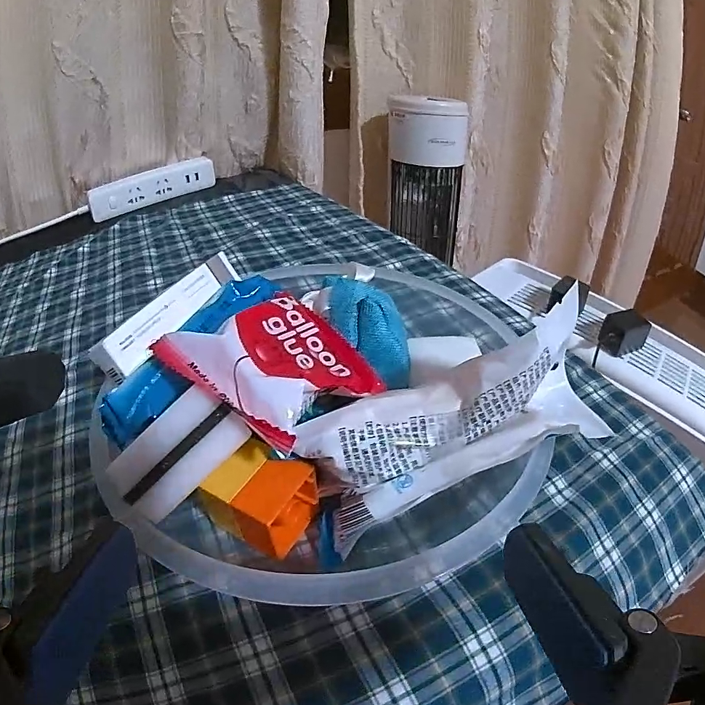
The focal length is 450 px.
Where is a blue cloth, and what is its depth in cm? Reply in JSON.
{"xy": [362, 309], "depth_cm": 19.8}
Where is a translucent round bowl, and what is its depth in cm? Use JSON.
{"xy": [180, 546], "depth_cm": 14.6}
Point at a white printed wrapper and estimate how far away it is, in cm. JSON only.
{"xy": [379, 438], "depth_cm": 15.8}
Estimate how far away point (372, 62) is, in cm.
55.5
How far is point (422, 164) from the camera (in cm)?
57.2
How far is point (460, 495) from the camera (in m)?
0.197
